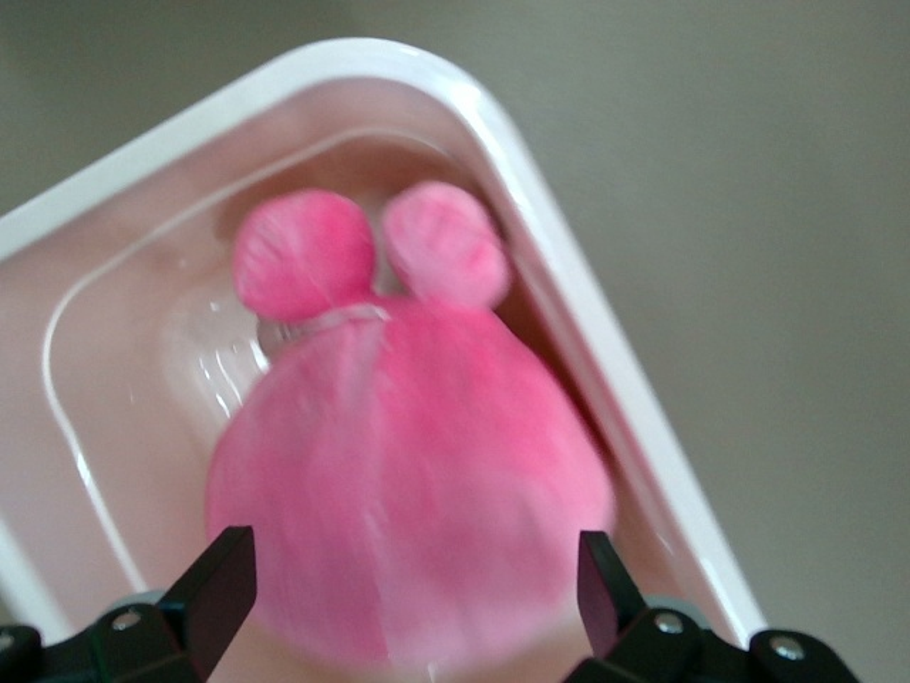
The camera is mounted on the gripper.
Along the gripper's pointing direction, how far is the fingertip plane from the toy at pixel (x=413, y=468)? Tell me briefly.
Approximately 25 millimeters.
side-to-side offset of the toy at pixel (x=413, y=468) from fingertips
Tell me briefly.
That's 4 millimeters to the left.
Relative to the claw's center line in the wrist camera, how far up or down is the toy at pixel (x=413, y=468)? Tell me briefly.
14 millimeters up in the tool frame.
